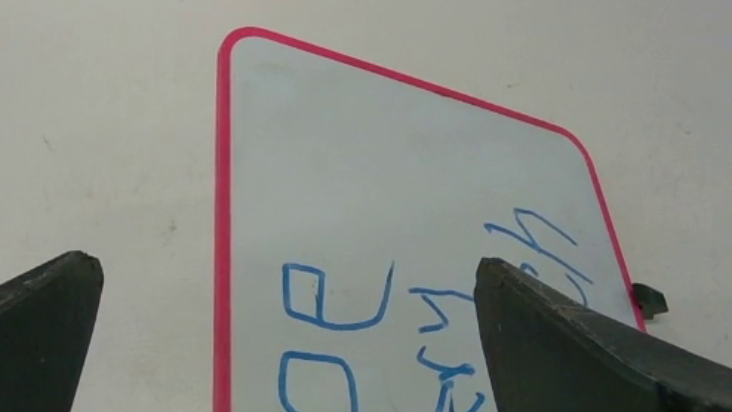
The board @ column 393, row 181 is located 0.205 meters from the end effector's fingertips.
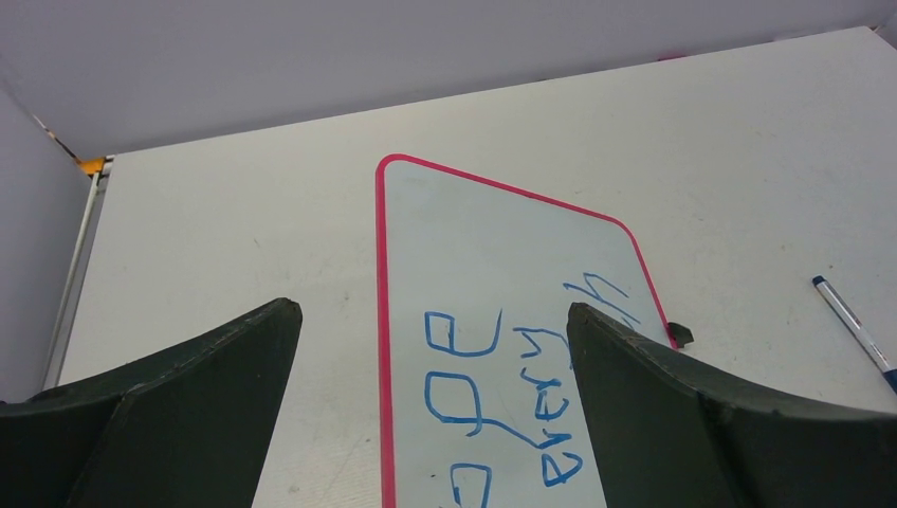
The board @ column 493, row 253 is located 0.212 meters from the end effector's fingertips.
